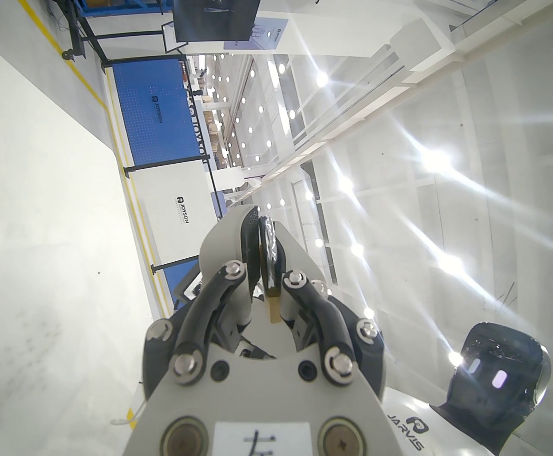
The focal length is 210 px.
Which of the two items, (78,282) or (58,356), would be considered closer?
(58,356)

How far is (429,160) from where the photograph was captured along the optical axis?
149.43 inches

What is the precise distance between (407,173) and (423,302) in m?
2.62

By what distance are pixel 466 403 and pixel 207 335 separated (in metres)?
0.63

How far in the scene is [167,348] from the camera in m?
0.07

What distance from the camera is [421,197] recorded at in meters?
3.91

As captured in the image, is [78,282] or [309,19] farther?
[309,19]

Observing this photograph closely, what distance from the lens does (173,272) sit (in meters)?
3.07

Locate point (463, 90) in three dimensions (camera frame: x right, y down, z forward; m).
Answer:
(3.514, -2.479, 3.395)

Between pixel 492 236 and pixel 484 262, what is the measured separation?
0.48m

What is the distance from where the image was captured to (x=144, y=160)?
280.6 cm

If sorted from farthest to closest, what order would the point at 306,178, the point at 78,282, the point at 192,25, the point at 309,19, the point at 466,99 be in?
the point at 306,178, the point at 466,99, the point at 309,19, the point at 192,25, the point at 78,282

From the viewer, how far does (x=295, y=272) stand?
94mm

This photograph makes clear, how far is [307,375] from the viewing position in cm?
6.2

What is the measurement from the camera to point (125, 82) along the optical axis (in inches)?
103.52

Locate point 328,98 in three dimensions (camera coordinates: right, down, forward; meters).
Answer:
(1.334, -2.911, 4.554)

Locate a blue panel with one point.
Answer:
[152,115]

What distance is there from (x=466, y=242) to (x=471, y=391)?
4.53 m
